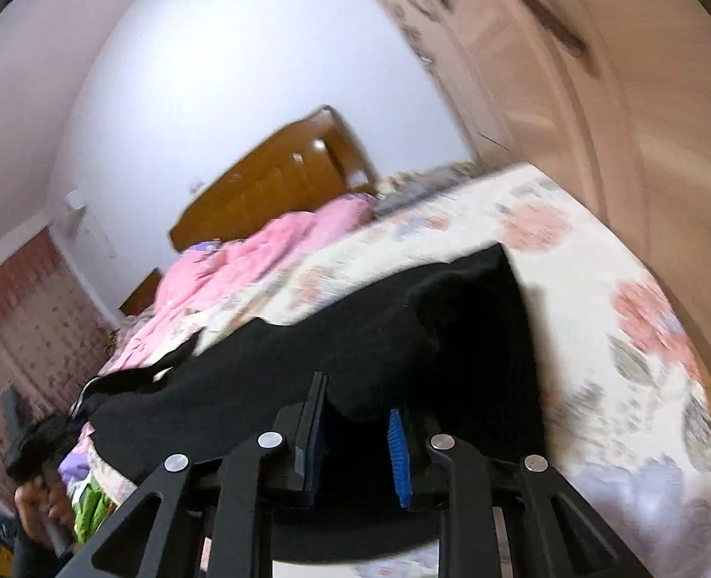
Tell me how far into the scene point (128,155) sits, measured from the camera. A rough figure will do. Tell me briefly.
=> That's 7 feet.
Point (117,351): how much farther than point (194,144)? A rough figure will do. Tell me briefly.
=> by 3 feet
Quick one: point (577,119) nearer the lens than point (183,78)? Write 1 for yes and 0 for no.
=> 1
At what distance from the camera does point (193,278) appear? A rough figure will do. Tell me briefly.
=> I'd say 5 feet.
